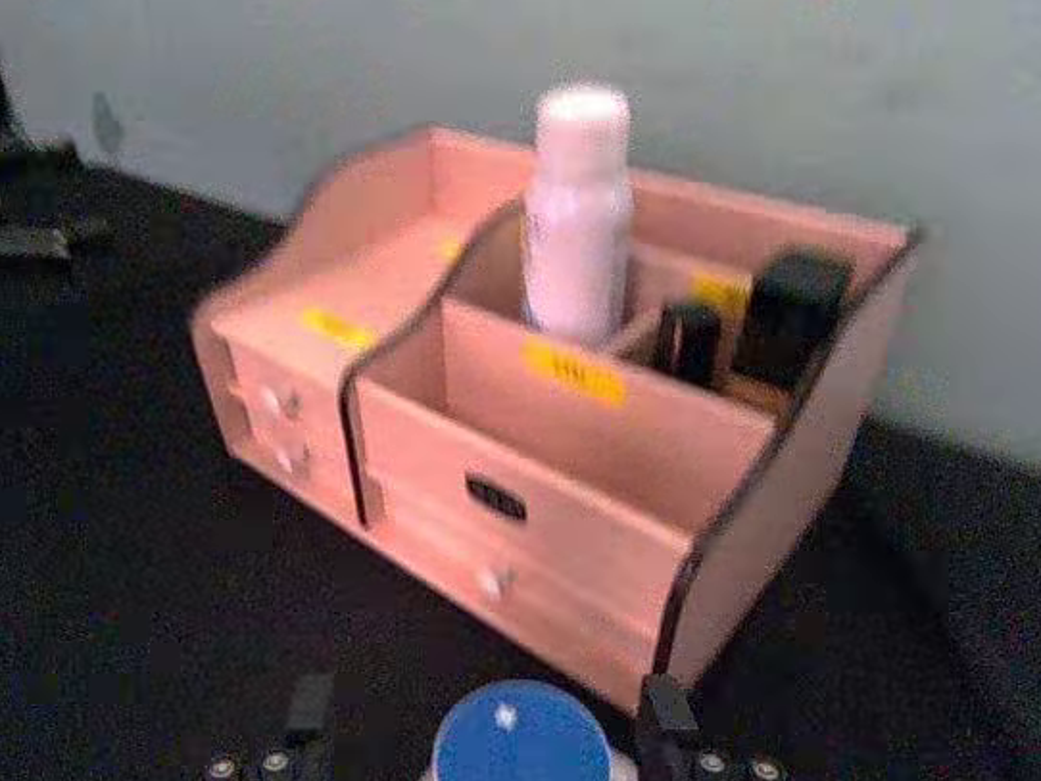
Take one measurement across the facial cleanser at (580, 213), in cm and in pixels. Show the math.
Actual span: about 4.2 cm
Endpoints: (524, 212), (630, 215)
Span in the image = sqrt((630 - 524)^2 + (215 - 212)^2) = 106 px
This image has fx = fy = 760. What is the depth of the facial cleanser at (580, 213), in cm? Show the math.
Depth = focal length * actual span / span in the image = 760 * 4.2 / 106 = 30.1 cm
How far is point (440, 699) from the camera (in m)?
0.31
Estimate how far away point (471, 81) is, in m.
0.51
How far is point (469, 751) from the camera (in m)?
0.22
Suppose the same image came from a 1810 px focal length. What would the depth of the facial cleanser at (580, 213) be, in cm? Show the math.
Depth = focal length * actual span / span in the image = 1810 * 4.2 / 106 = 71.7 cm
